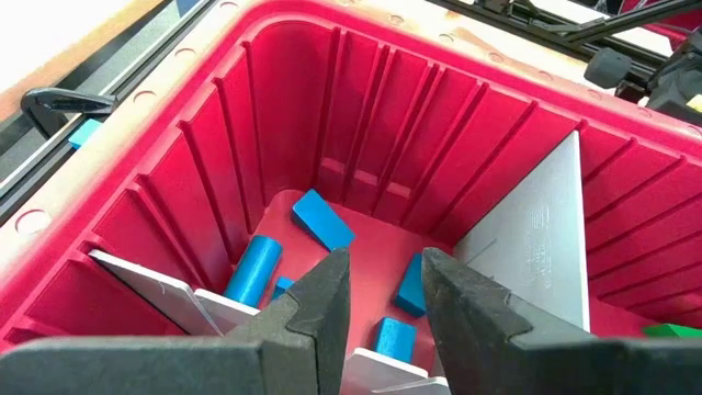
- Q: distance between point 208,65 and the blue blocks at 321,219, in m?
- Point 208,65 and the blue blocks at 321,219 are 0.198 meters apart.
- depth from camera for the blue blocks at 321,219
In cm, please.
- The range from the camera to the blue blocks at 321,219 is 35.1 centimeters.
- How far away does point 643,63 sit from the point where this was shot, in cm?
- The camera is separated from point 643,63 by 61.6 centimeters.
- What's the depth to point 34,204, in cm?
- Measured from the camera, point 34,204 is 12.5 centimeters away.
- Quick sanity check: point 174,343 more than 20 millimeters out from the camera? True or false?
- true
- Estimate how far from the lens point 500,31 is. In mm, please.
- The estimated depth of point 500,31 from the camera is 592 millimeters.
